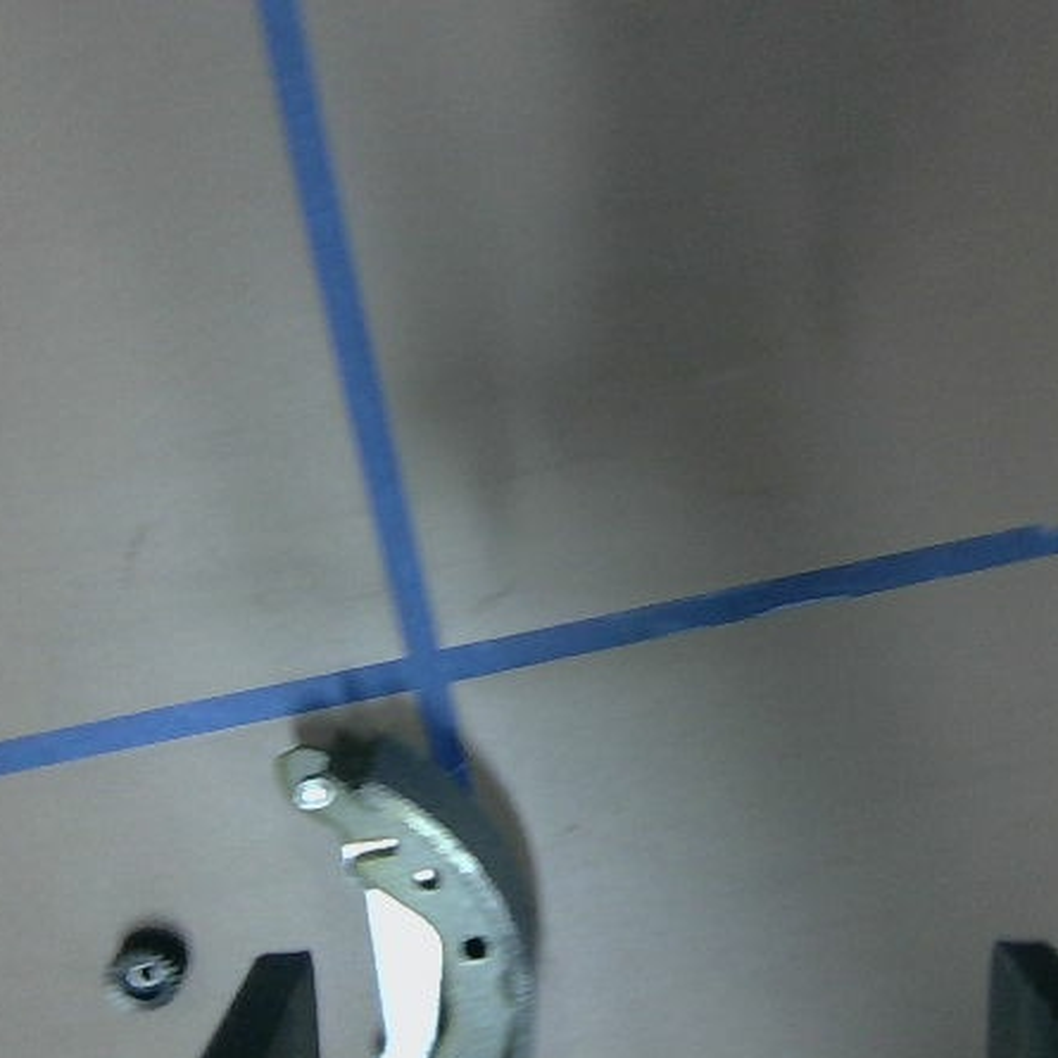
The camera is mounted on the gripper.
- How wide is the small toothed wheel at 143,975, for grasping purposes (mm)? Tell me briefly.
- To grasp the small toothed wheel at 143,975, the gripper must open about 19 millimetres.
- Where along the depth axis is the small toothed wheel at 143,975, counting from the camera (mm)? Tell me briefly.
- The small toothed wheel at 143,975 lies at roughly 327 millimetres from the camera.
